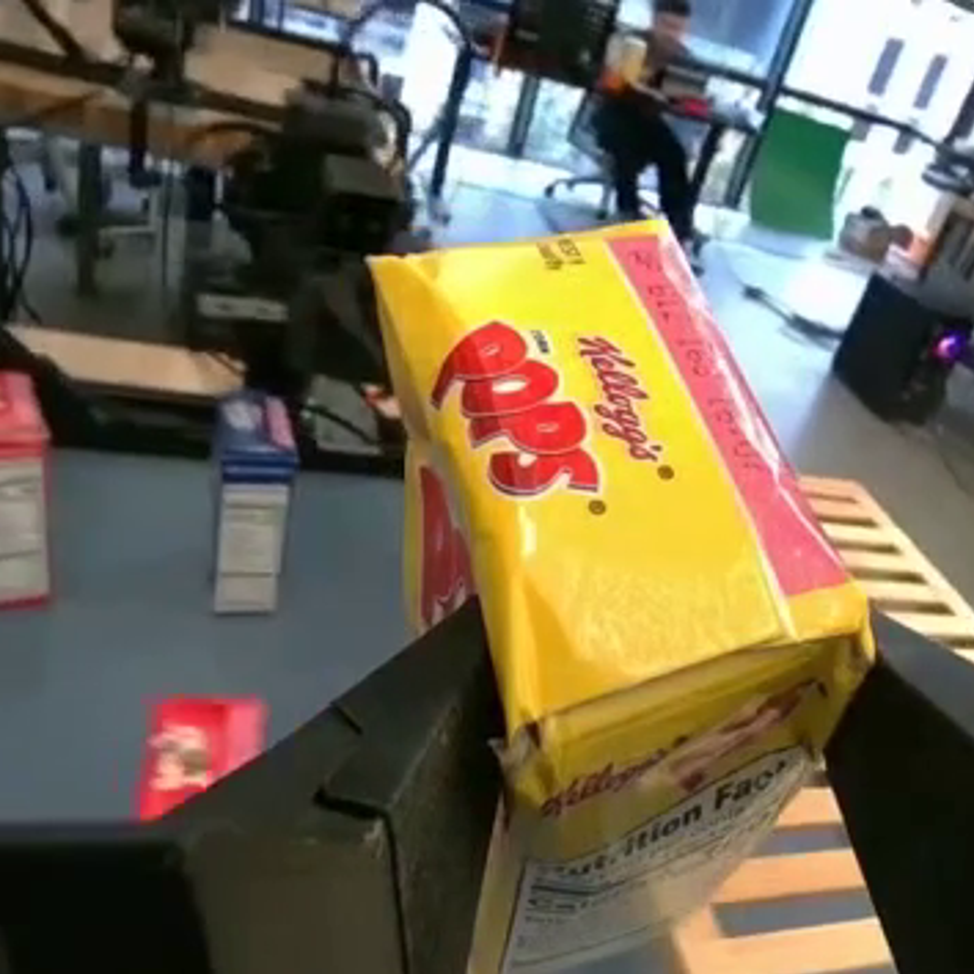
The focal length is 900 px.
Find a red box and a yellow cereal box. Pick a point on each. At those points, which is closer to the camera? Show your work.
Red box: at (207, 730), depth ≈ 34.3 cm
Yellow cereal box: at (606, 504), depth ≈ 9.0 cm
Compare the depths: 9.0 < 34.3
Answer: yellow cereal box
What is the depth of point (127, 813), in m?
0.435
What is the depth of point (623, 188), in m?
4.557
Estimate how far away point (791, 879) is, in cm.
30.9
